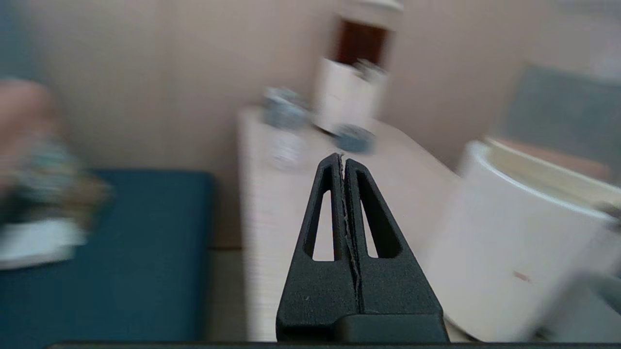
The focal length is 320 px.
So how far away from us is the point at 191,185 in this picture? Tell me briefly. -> Depth: 47.0 inches.
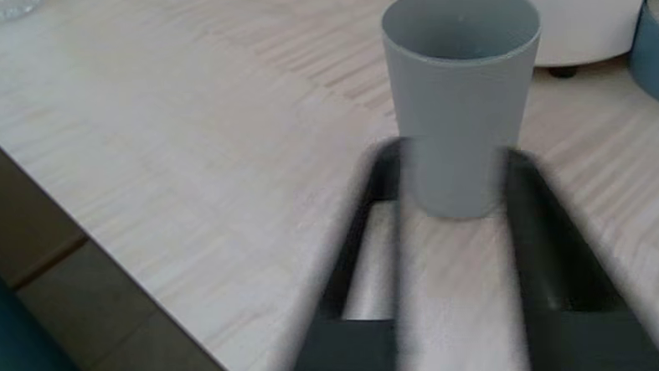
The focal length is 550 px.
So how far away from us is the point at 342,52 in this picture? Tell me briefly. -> Depth: 18.8 inches.
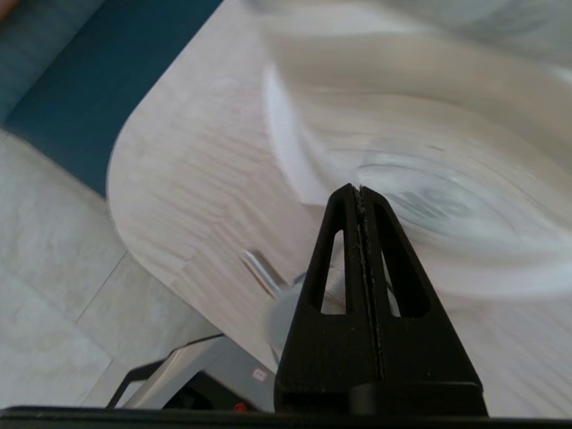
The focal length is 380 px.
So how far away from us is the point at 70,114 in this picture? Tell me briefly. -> Depth: 36.4 inches.
